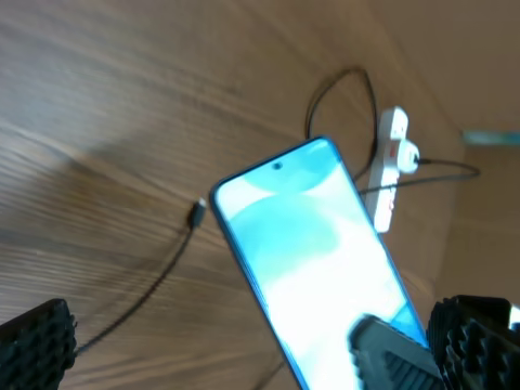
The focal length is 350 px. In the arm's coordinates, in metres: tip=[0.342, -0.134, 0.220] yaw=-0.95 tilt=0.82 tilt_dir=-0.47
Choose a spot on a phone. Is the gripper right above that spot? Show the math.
Phone: pixel (308, 249)
Where the gripper would land: (31, 214)
Gap right in the image ≈ 0.072 m
Gap up in the image ≈ 0.000 m
Image right, in the arm's axes = (cos(yaw), sin(yaw)) = (cos(-0.95), sin(-0.95)) = (0.582, -0.813)
Image up, in the arm's axes = (-sin(yaw), cos(yaw)) = (0.813, 0.582)
Move = gap right · image right + gap up · image up = 0.072 · (0.582, -0.813) + 0.000 · (0.813, 0.582) = (0.042, -0.059) m
Goal = tip + move = (0.342, -0.134) + (0.042, -0.059) = (0.384, -0.193) m
Length of the move = √(0.042² + (-0.059)²) = 0.072 m
Lined up (within 0.02 m)? 0.072 ≥ 0.02, so no
